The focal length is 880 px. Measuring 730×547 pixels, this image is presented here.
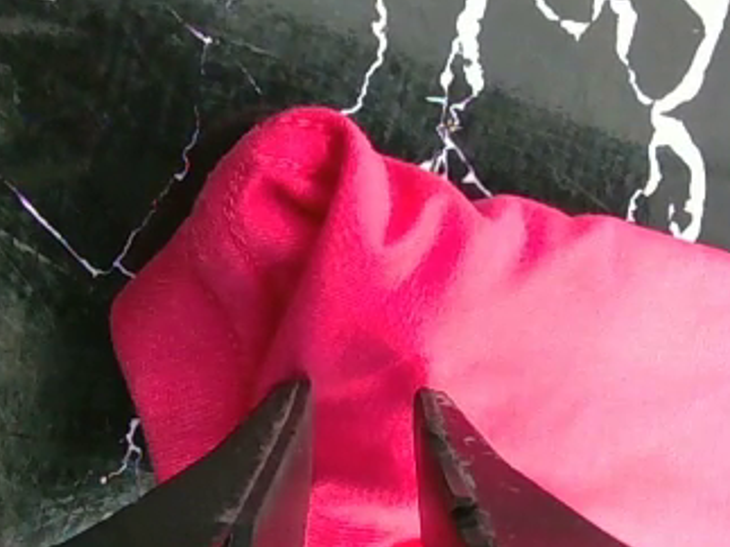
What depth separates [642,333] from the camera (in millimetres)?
174

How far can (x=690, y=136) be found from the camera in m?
0.18

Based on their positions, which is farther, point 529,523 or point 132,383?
point 132,383

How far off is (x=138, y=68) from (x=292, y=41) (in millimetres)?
25

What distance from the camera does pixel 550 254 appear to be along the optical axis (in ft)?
0.52

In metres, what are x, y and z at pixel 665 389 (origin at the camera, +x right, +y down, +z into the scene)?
(0.062, 0.024, 0.181)

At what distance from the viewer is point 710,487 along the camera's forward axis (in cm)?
19.3

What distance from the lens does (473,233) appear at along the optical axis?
150 mm

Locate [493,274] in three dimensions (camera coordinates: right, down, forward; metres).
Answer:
(0.023, 0.000, 0.155)

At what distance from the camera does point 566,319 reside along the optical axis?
0.543 feet

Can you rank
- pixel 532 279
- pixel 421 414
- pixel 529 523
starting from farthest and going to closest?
pixel 532 279 > pixel 421 414 > pixel 529 523

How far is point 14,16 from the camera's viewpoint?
130mm

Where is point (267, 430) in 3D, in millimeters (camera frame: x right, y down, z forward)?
(-13, 21, 119)

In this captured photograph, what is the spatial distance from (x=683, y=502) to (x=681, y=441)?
0.01 m

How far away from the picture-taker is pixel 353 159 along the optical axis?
13.8cm

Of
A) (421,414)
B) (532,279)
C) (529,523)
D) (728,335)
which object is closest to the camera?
(529,523)

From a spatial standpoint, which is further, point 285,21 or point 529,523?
point 285,21

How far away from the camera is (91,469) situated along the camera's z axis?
146 millimetres

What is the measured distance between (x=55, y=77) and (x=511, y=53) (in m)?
0.08

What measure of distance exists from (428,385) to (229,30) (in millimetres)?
68

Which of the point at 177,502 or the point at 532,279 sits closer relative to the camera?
the point at 177,502
